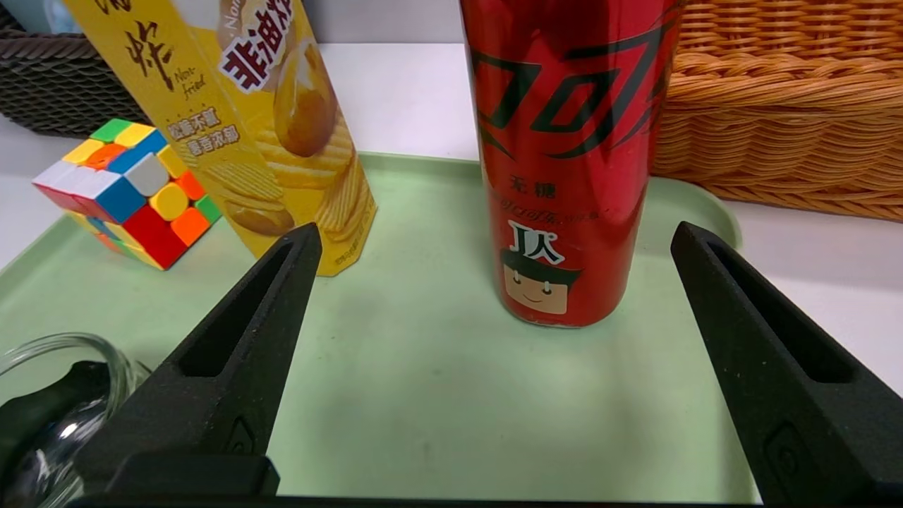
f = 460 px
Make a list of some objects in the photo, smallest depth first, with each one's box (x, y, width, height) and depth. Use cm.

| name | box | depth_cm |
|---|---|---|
| red soda can | [461, 0, 220, 327] | 11.0 |
| brown wicker basket | [655, 0, 248, 220] | 15.1 |
| yellow snack box | [66, 0, 310, 275] | 15.4 |
| clear glass cup | [0, 332, 150, 176] | 17.3 |
| green tray | [0, 154, 753, 348] | 19.6 |
| colorful puzzle cube | [32, 119, 188, 151] | 22.5 |
| black woven basket | [0, 5, 150, 132] | 29.9 |

